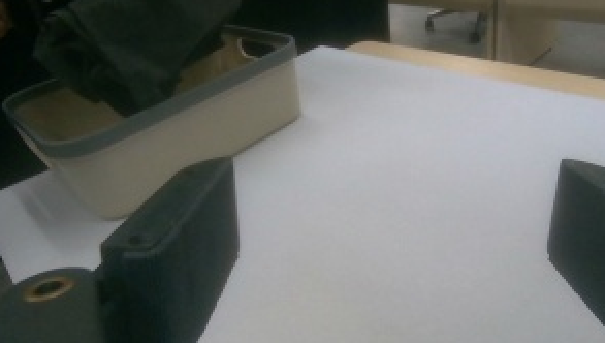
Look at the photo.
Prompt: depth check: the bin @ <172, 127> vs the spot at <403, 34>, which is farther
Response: the spot at <403, 34>

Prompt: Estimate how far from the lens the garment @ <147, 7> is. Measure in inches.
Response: 15.5 in

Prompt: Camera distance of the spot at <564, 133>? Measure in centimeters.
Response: 40.2 cm

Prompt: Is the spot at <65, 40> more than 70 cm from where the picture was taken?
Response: nope

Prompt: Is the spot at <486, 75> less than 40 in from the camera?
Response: yep

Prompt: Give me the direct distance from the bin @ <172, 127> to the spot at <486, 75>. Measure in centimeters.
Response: 41.0 cm

